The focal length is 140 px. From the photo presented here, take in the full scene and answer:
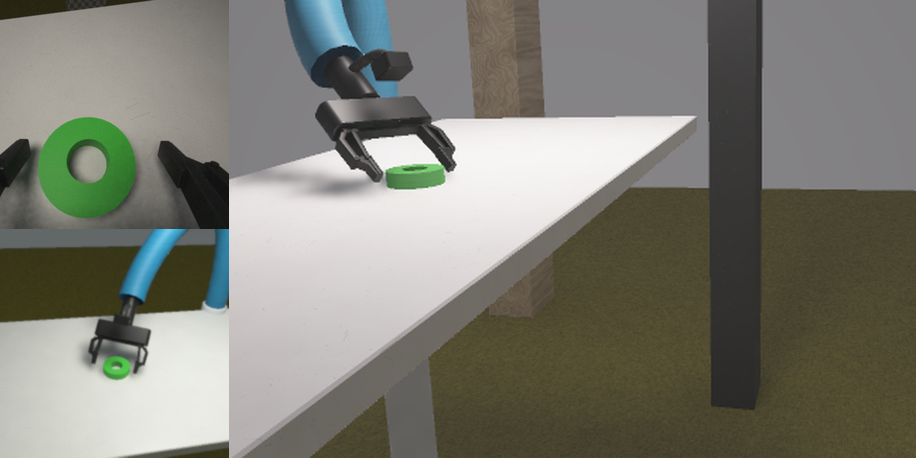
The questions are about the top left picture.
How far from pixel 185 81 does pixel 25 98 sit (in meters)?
0.19

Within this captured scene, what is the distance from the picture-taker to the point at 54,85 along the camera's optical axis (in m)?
0.15

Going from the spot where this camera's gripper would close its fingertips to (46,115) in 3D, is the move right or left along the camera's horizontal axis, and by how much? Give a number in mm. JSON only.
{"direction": "left", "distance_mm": 52}

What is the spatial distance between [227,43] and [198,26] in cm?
5.5

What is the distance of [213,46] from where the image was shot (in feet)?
0.79

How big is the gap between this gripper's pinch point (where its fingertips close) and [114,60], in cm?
12.4

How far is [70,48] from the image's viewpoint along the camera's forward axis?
188 millimetres

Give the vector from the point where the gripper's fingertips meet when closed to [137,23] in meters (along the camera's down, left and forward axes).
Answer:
(-0.177, -0.053, 0.128)

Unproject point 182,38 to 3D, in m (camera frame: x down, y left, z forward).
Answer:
(-0.120, -0.106, 0.240)

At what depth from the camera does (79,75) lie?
16.8cm

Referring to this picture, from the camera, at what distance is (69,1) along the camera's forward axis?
1383 mm

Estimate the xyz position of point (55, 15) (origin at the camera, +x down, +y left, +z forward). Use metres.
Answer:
(-0.154, 0.093, 0.218)

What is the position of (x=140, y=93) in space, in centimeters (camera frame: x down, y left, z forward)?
(-2.4, -2.9, 17.0)

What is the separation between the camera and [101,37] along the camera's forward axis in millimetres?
210

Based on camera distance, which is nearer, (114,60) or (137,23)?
(114,60)

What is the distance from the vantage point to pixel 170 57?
0.21 metres

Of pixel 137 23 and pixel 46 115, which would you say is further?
pixel 137 23

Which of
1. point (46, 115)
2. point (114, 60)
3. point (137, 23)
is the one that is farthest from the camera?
point (137, 23)

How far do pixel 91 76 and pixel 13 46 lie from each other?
0.11 meters

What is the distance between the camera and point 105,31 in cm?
21.8

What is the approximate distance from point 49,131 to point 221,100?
199mm

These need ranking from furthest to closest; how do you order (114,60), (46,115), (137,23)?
(137,23) > (114,60) > (46,115)

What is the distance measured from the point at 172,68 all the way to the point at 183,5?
192mm

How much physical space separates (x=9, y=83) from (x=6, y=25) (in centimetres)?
11.0

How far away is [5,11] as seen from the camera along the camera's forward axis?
5.369 feet

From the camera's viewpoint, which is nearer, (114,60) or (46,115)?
(46,115)
